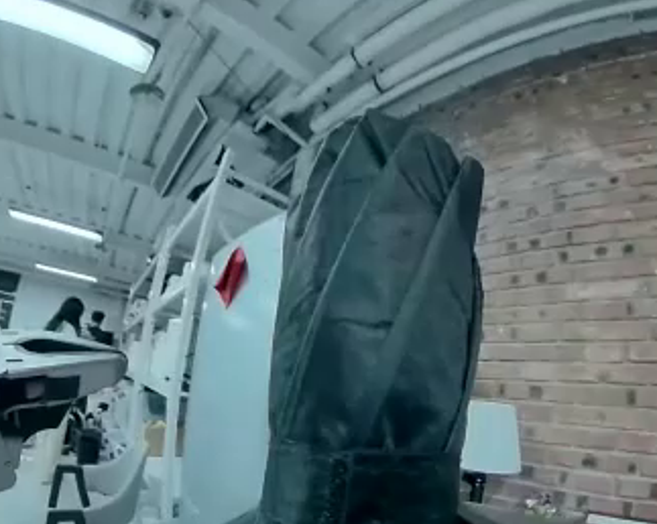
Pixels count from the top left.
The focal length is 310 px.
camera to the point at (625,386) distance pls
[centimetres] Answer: 51.4 cm
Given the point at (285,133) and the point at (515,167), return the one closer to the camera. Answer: the point at (515,167)
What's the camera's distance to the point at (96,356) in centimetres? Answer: 20.7 cm
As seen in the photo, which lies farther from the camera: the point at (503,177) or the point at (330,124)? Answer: the point at (330,124)
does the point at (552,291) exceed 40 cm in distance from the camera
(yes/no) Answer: yes
